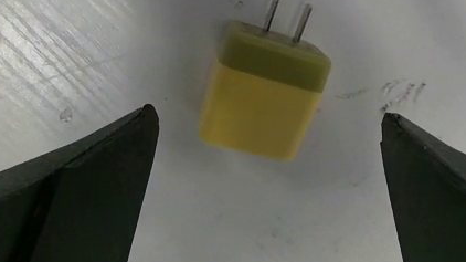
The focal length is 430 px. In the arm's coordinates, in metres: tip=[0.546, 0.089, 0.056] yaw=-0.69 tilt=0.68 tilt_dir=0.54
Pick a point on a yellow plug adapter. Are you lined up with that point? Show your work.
Yellow plug adapter: at (263, 91)
Spot straight below the gripper: (262, 111)
Error right in the image ≈ 0.001 m
Error up in the image ≈ 0.007 m
Image right, in the arm's axes = (cos(yaw), sin(yaw)) = (cos(-0.69), sin(-0.69)) = (0.771, -0.637)
Image up, in the arm's axes = (-sin(yaw), cos(yaw)) = (0.637, 0.771)
Move = error right × image right + error up × image up = 0.001 × (0.771, -0.637) + 0.007 × (0.637, 0.771) = (0.005, 0.005) m
New position = tip + move = (0.546, 0.089) + (0.005, 0.005) = (0.551, 0.094) m
Distance to move = √(0.005² + 0.005²) = 0.007 m
Lined up (within 0.02 m)? 0.007 < 0.02, so yes
